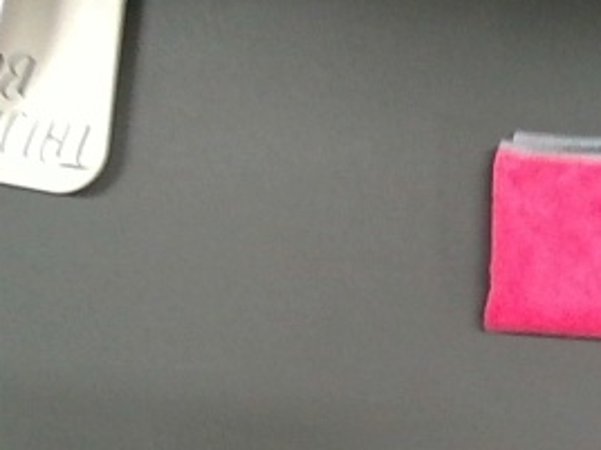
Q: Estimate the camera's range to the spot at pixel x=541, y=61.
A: ~53.8 centimeters
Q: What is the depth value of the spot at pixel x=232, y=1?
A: ~58.8 centimeters
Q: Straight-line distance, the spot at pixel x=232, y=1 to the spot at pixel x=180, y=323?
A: ~21.2 centimeters
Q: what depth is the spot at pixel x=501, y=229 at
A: ~52.8 centimeters
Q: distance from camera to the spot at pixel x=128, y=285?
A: ~60.7 centimeters
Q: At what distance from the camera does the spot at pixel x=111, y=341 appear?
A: ~61.1 centimeters
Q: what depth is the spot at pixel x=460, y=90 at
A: ~55.0 centimeters
